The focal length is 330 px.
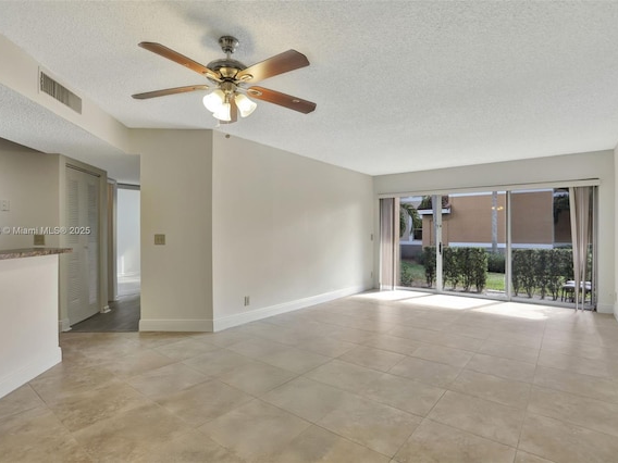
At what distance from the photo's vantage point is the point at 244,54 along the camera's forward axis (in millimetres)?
2426

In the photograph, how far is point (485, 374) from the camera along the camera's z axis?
305cm

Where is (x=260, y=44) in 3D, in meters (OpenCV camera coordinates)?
(-0.33, -1.28, 2.28)

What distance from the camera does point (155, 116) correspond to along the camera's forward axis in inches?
147

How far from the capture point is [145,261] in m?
4.21

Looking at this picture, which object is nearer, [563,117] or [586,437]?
[586,437]

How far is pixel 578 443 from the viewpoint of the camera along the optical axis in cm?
206

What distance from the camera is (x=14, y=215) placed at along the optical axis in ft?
13.4

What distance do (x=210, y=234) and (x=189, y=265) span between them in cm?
49

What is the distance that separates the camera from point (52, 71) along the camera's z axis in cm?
261

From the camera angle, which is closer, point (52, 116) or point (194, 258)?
point (52, 116)

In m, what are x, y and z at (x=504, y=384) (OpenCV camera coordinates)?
(1.63, 1.28, 2.86)

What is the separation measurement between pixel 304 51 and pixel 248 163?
2.51 meters

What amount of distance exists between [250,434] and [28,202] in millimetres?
4113

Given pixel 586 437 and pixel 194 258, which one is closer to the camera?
pixel 586 437

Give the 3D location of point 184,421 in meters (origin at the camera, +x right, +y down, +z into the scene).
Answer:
(-0.85, 1.29, 2.24)

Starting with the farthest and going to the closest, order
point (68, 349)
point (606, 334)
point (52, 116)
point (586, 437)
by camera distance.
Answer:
point (606, 334) > point (68, 349) > point (52, 116) > point (586, 437)

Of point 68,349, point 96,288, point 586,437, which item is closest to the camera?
point 586,437

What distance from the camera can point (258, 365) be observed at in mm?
3203

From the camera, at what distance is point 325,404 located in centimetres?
249

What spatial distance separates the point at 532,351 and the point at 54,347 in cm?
488

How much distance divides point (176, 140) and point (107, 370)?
8.98 ft

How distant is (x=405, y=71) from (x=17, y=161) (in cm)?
465
